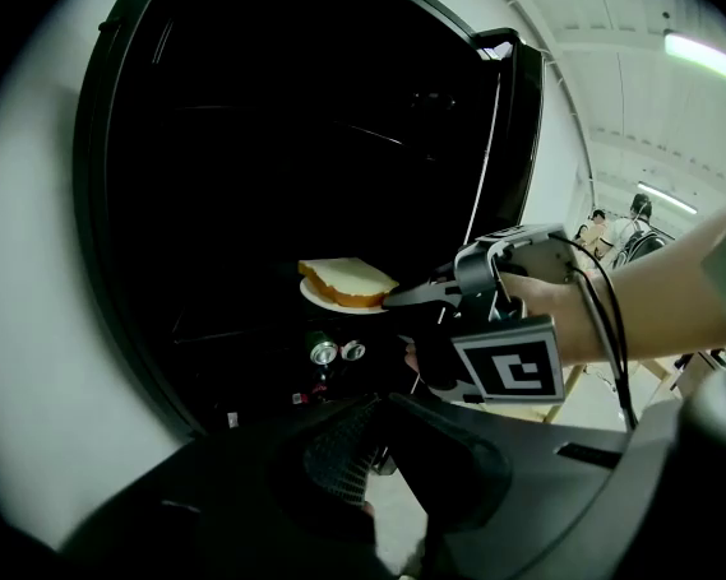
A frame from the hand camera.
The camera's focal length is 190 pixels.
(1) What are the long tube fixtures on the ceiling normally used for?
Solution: lighting the room
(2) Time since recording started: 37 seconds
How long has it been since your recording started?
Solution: 37 seconds
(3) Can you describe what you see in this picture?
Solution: A hand-held gripper with a marker panel holds a white plate of bread in front of a dark, open cabinet-like appliance, with cans below and people in the background of a bright room.
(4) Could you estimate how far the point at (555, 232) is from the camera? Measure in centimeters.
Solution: ~10.8 cm.
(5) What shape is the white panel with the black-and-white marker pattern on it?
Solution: roughly square
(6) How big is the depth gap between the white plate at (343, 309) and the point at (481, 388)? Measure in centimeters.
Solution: ~12.1 cm.
